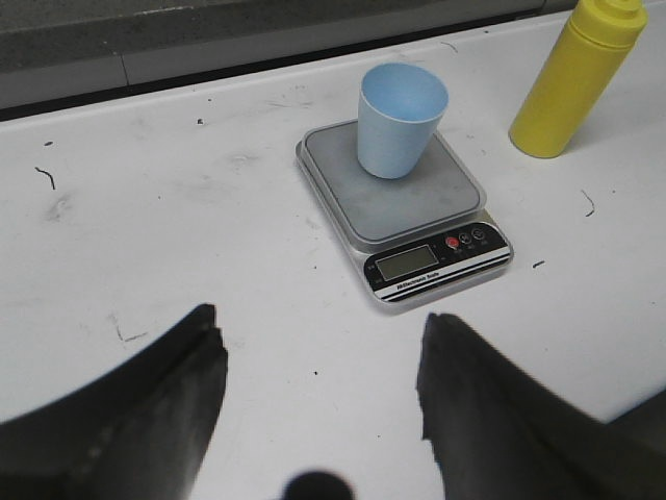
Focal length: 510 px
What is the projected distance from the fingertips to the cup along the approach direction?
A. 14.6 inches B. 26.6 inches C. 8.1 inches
A
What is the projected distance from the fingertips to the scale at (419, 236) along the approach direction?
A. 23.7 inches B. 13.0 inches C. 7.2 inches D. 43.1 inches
B
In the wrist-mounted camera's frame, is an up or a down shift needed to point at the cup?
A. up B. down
A
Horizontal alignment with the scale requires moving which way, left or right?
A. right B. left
A
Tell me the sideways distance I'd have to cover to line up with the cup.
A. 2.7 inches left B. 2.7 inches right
B
